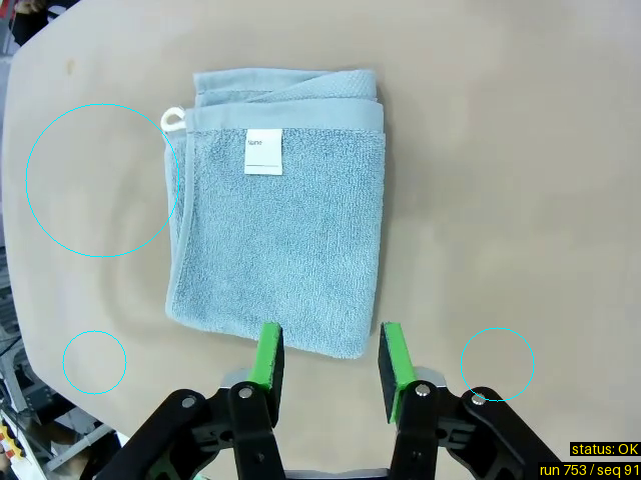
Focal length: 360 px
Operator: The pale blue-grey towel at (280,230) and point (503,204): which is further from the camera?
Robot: the pale blue-grey towel at (280,230)
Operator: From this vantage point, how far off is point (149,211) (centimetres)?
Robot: 31.3 cm
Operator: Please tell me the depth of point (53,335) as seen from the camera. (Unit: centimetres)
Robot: 44.4 cm
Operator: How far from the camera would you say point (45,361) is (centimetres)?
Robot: 48.0 cm
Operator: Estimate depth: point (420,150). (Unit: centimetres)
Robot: 22.3 cm
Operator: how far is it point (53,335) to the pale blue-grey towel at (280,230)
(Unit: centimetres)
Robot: 45.8 cm
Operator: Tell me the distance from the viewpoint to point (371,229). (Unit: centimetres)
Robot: 23.2 cm
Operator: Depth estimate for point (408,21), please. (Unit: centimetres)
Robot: 20.8 cm
